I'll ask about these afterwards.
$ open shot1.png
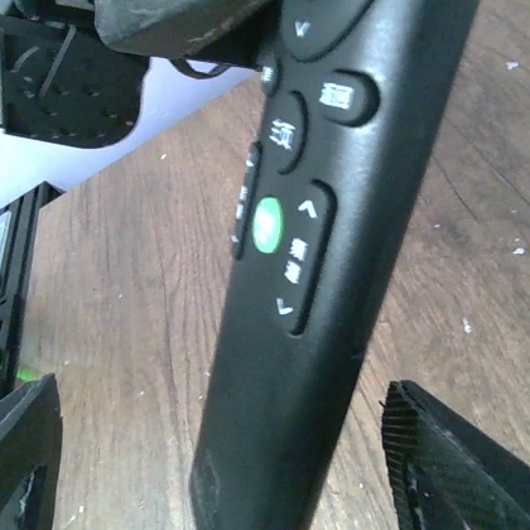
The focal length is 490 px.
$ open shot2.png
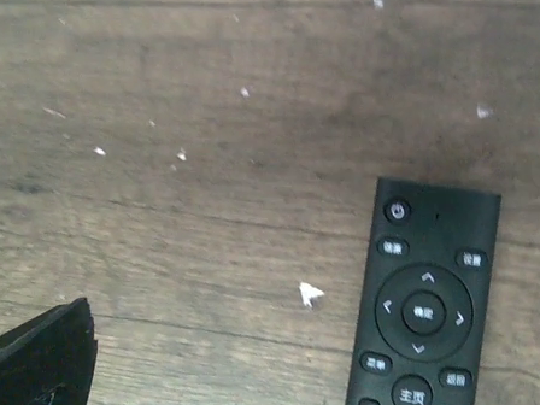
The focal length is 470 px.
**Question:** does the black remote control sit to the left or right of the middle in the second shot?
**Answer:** right

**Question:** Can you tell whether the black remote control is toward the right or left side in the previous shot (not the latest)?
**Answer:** right

